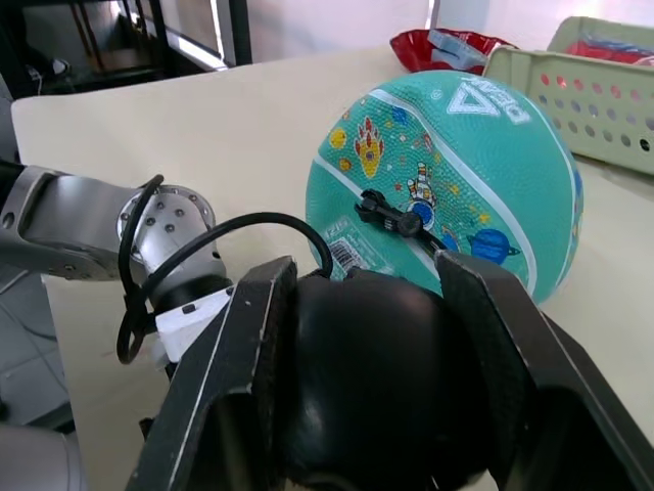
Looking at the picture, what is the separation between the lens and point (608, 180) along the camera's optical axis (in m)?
0.460

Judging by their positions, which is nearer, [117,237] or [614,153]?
[117,237]

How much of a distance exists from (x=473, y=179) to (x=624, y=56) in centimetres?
55.3

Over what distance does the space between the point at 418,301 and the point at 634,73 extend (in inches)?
18.91

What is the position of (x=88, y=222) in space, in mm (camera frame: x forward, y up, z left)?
(234, 10, 145)

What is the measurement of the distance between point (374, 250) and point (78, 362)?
217 mm

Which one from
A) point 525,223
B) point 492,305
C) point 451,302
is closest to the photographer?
point 492,305

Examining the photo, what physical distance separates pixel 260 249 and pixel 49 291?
17.0 centimetres

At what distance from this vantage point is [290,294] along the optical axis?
8.6cm

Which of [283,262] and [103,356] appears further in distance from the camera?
[103,356]

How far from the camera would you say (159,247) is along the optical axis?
229mm

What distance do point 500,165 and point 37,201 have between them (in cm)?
25.7

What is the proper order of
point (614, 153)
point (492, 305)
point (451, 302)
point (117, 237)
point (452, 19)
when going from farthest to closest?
point (452, 19), point (614, 153), point (117, 237), point (451, 302), point (492, 305)

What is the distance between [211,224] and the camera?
0.253 metres

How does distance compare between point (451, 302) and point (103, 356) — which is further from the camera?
point (103, 356)

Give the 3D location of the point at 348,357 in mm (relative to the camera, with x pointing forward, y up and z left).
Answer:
(69, -21, -3)

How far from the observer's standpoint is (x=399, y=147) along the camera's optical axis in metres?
0.224

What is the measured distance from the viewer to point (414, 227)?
0.705ft

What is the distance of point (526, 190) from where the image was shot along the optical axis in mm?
195

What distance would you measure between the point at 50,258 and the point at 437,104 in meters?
0.239

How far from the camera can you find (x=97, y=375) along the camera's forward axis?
262 millimetres

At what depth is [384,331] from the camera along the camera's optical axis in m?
0.072

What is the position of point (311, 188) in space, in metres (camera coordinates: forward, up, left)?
(0.270, 0.034, 0.013)
